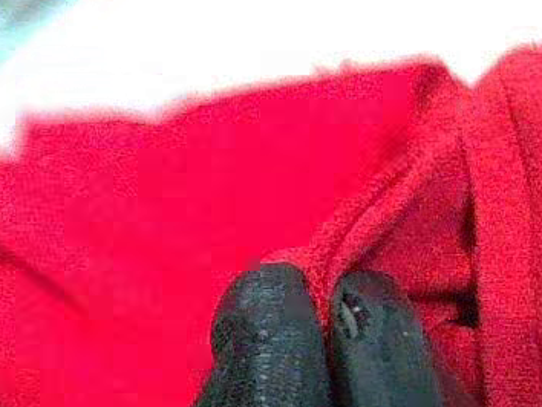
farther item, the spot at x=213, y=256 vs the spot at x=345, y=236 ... spot at x=213, y=256
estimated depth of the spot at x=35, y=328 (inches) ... 5.0
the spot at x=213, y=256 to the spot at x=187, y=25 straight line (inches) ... 16.9
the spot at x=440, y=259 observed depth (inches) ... 4.2
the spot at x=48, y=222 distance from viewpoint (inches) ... 5.4
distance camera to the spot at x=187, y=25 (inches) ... 20.7
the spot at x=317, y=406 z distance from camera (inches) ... 2.5
